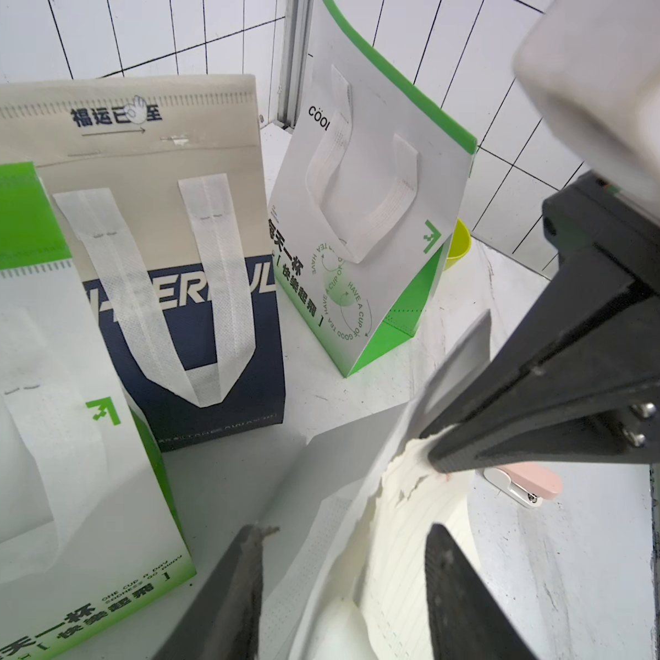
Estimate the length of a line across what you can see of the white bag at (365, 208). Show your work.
Physical size: about 25.5 cm
Edges: (332, 359), (396, 70)
Size in pixels = sqrt((396 - 332)^2 + (359 - 70)^2) = 296 px
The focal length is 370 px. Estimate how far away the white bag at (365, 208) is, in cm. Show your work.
Depth = focal length * physical size / size in pixels = 370 * 25.5 / 296 = 31.9 cm
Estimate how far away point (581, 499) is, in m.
0.40
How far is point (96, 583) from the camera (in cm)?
20.9
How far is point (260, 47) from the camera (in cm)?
57.0
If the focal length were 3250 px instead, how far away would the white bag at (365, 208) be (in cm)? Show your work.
Depth = focal length * physical size / size in pixels = 3250 * 25.5 / 296 = 280.0 cm
